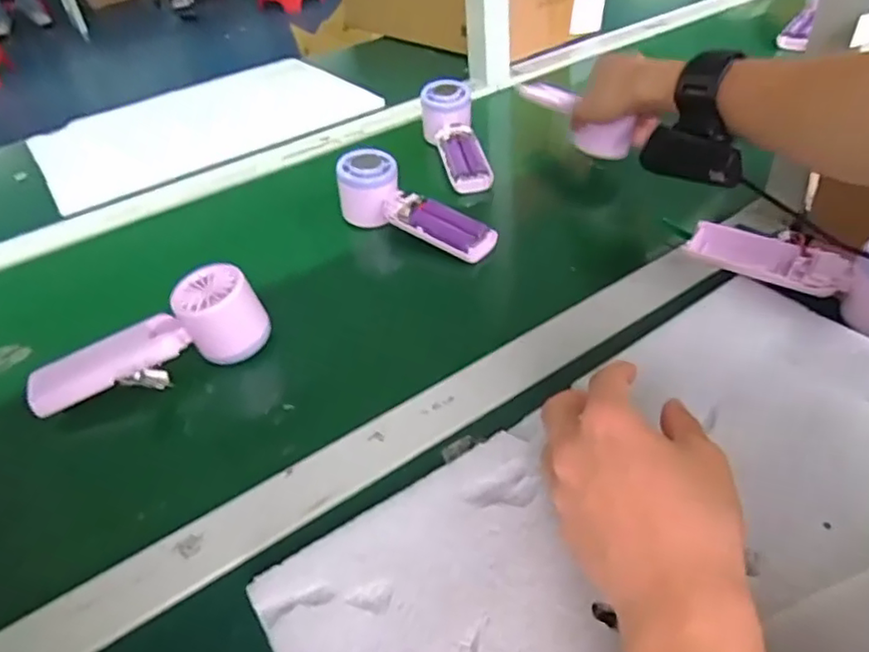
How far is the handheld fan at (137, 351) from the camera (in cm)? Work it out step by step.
Edge pixels: (31, 410), (258, 296)
Physical size ≈ 18.5 cm
Size in pixels = √((258 - 31)² + (410 - 296)²) = 254 px
Focal length ≈ 620 px
Depth = focal length · physical size / size in pixels = 620 · 18.5 / 254 = 45.2 cm
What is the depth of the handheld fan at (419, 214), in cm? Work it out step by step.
Edge pixels: (336, 179), (497, 232)
Physical size ≈ 15.8 cm
Size in pixels = √((497 - 336)² + (232 - 179)²) = 169 px
Depth = focal length · physical size / size in pixels = 620 · 15.8 / 169 = 58.0 cm
